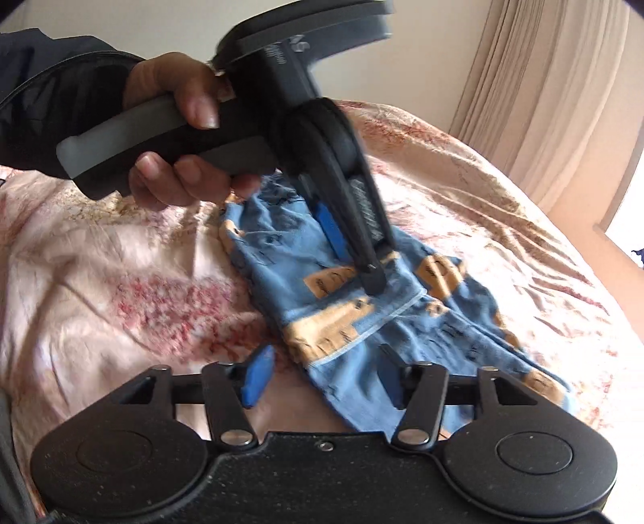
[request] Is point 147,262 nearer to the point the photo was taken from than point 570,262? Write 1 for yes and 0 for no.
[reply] 1
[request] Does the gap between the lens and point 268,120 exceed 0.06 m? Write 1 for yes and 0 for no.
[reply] 1
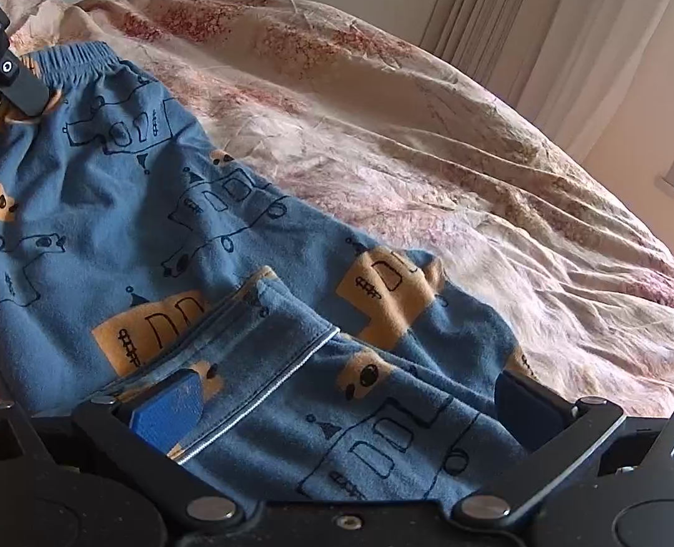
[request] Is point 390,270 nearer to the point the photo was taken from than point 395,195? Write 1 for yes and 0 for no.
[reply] 1
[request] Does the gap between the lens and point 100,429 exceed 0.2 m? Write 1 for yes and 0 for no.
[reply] 0
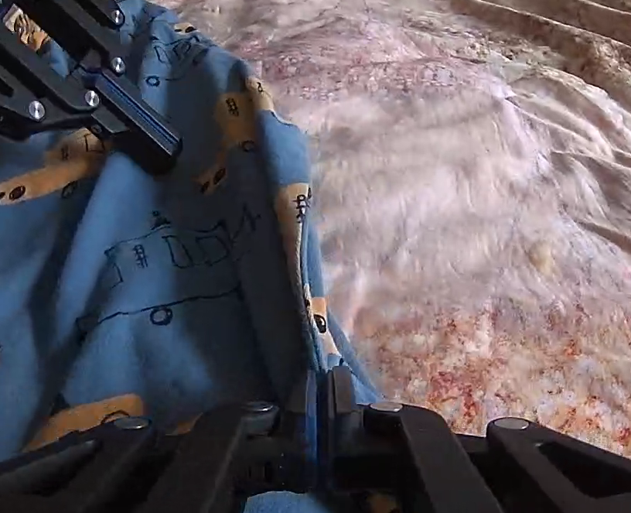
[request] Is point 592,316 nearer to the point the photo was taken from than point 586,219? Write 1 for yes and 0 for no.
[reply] 1
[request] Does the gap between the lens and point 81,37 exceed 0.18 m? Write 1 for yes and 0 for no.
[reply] 1
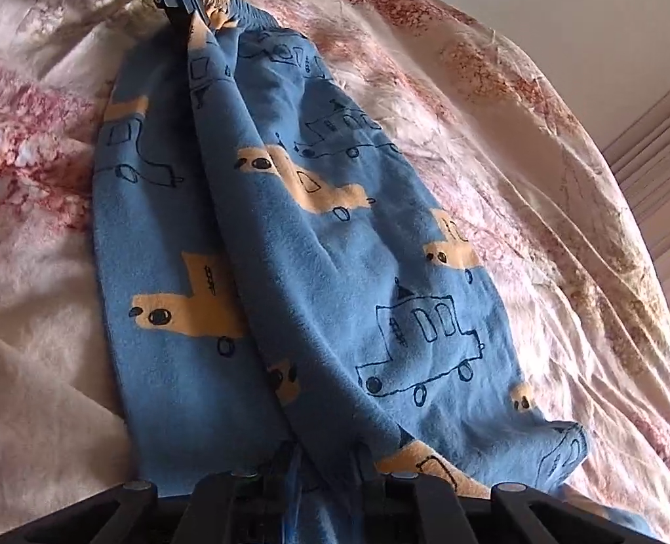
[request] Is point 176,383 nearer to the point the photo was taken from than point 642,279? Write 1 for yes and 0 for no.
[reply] 1
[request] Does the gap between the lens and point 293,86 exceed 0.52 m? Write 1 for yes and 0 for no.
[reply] 0
